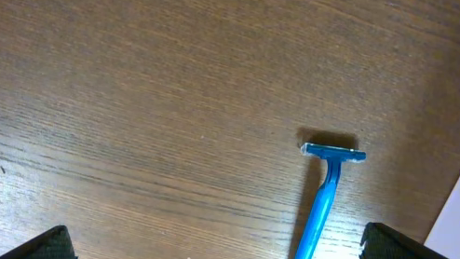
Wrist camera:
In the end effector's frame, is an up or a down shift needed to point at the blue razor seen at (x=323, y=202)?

down

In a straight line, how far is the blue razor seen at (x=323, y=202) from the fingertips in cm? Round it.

~14 centimeters

